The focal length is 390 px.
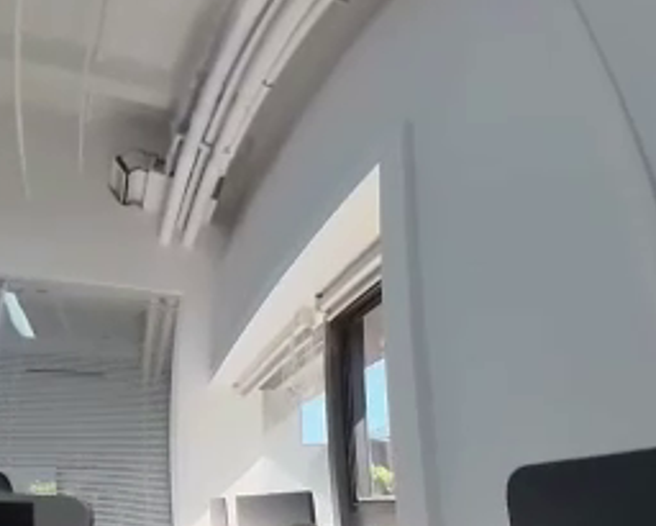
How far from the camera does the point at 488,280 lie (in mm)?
598

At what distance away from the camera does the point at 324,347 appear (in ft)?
5.280

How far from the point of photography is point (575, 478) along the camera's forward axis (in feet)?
0.486

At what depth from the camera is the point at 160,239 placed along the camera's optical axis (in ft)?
10.044

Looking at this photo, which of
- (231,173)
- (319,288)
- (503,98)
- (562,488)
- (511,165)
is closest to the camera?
(562,488)

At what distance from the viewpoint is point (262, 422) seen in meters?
2.559

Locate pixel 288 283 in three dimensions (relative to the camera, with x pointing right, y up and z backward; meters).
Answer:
(-0.146, -0.073, -1.554)

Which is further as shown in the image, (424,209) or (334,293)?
(334,293)

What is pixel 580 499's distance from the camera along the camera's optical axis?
0.141m

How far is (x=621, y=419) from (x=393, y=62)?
1.218 metres

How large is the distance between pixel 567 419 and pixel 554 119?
1.562 ft

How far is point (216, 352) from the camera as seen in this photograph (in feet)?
8.519

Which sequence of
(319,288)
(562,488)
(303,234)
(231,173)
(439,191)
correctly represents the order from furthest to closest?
(231,173) → (319,288) → (303,234) → (439,191) → (562,488)

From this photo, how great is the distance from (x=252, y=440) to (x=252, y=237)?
1.283 meters

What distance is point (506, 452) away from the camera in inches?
18.13

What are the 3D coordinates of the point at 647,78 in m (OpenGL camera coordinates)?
(0.398, 0.304, -0.441)

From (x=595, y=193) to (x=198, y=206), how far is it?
259.2 centimetres

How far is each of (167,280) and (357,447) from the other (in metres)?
2.082

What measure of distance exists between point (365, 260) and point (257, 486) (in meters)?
1.853

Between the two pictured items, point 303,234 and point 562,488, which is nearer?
point 562,488

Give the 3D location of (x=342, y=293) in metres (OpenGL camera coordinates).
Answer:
(0.049, -0.109, -1.476)

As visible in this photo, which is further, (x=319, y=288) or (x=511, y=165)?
(x=319, y=288)

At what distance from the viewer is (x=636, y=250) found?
37.9 cm
